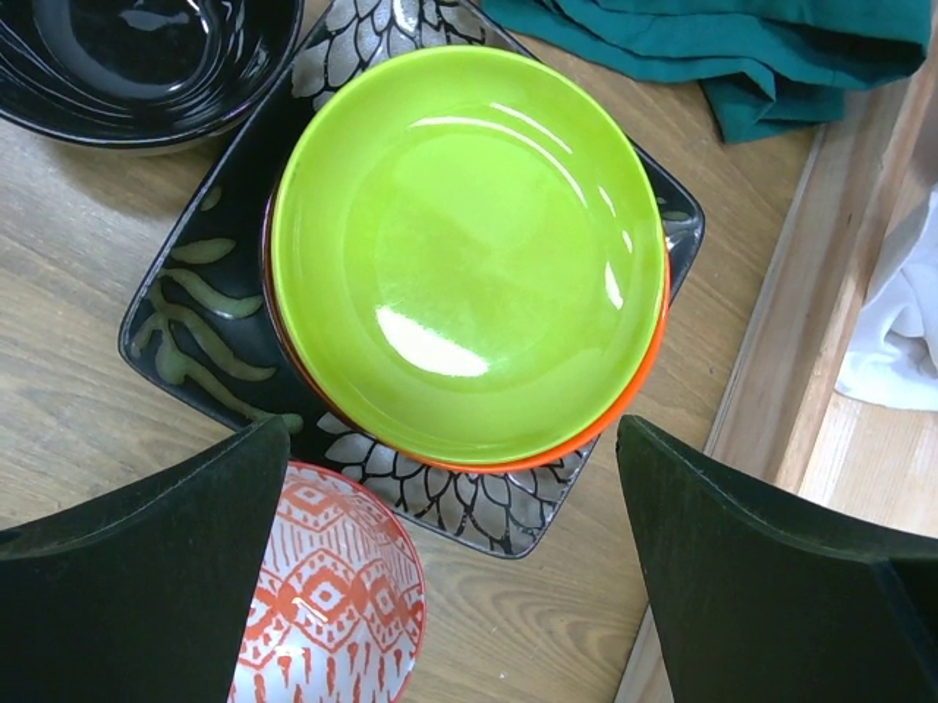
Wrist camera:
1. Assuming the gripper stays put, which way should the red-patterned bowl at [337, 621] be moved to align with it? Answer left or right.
Right.
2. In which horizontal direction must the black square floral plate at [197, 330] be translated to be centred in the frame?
Right.
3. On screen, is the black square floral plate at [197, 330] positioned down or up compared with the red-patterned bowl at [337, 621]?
Up.
